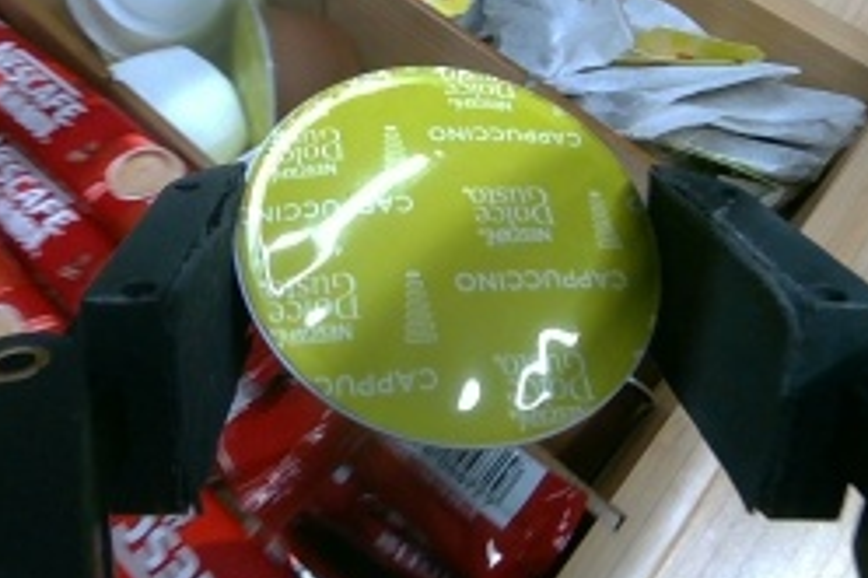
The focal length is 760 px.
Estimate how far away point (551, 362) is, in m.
0.077
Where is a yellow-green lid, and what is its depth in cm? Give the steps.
Location: (449, 267)
Opposite edges: (243, 216), (655, 298)
Size in the image = sqrt((655 - 243)^2 + (298 - 216)^2) = 420 px
Actual size ≈ 4.6 cm
Depth = focal length * actual size / size in the image = 760 * 4.6 / 420 = 8.3 cm
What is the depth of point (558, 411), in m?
0.075
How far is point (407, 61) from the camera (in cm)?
21.0
